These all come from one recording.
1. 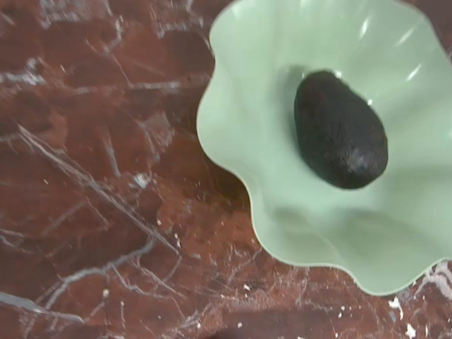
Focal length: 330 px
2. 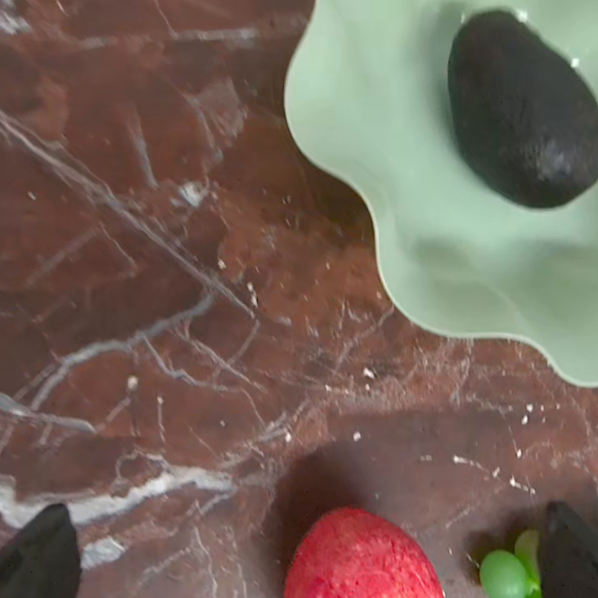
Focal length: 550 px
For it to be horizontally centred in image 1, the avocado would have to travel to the left.
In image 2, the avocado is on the right.
